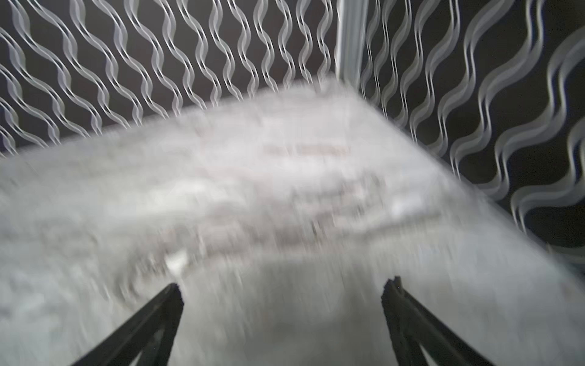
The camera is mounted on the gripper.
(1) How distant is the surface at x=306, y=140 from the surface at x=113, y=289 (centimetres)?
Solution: approx. 26.7 cm
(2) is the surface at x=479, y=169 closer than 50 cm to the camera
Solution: yes
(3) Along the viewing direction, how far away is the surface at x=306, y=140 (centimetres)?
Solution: approx. 30.4 cm
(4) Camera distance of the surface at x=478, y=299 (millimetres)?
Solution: approx. 147 mm
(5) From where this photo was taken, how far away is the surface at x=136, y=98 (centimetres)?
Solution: approx. 40.8 cm
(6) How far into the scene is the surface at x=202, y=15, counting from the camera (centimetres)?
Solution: approx. 35.6 cm
